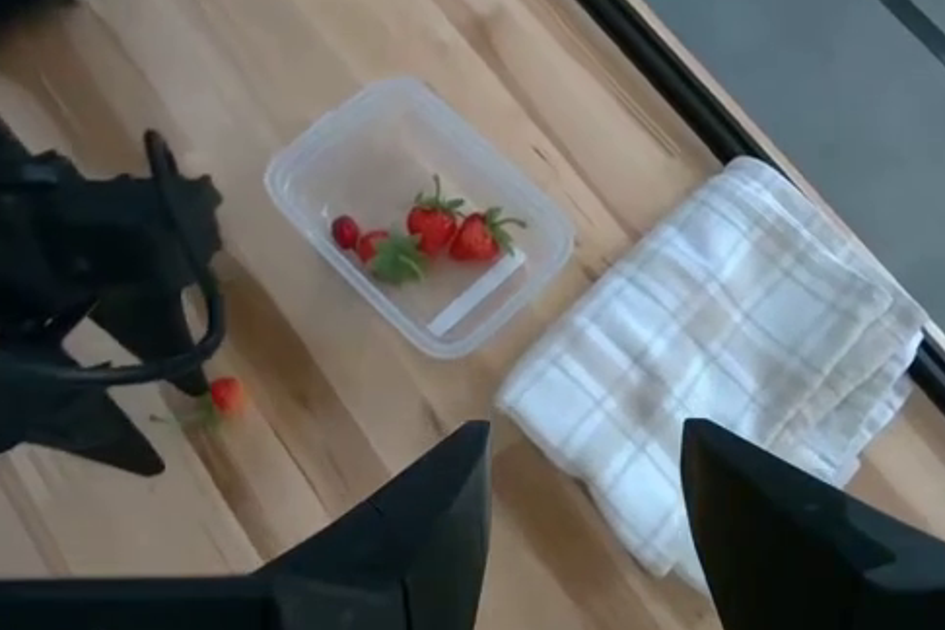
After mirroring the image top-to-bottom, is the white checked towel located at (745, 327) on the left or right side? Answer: right
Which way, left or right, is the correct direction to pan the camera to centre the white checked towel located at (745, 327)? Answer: right
